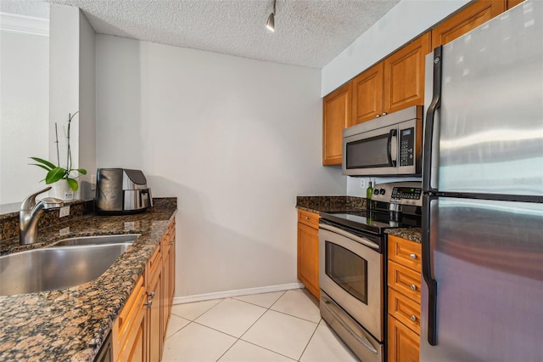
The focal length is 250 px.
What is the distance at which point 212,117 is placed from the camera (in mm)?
2459

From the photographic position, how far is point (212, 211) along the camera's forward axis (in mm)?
2463

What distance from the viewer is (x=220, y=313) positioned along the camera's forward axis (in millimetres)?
2191

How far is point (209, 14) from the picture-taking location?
1.89 m

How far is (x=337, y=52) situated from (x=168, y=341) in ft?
9.53

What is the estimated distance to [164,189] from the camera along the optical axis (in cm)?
234

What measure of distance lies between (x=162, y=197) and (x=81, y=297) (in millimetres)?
1803

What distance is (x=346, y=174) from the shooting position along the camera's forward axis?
2.32 metres

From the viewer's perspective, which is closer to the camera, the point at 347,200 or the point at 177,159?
the point at 177,159

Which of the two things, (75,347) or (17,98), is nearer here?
(75,347)

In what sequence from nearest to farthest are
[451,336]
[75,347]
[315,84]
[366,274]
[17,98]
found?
[75,347]
[451,336]
[366,274]
[17,98]
[315,84]

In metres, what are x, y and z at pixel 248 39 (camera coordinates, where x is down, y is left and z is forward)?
(-1.27, 0.21, 2.23)

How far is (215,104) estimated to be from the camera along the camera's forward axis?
8.10ft

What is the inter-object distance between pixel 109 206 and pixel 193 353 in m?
1.23

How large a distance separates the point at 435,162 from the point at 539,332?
625 mm

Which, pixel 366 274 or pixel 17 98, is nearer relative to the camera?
pixel 366 274

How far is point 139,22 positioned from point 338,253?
95.4 inches

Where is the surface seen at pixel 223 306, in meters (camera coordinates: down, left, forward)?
(1.17, 0.45, 2.32)

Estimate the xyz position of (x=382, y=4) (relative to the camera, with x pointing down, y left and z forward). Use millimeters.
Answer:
(-1272, -800, 1788)

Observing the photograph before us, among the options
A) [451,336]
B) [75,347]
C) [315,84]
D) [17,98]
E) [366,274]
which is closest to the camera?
[75,347]

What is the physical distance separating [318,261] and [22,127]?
2.72m

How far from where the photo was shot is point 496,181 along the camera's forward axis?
33.3 inches

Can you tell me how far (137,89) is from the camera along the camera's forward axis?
226cm
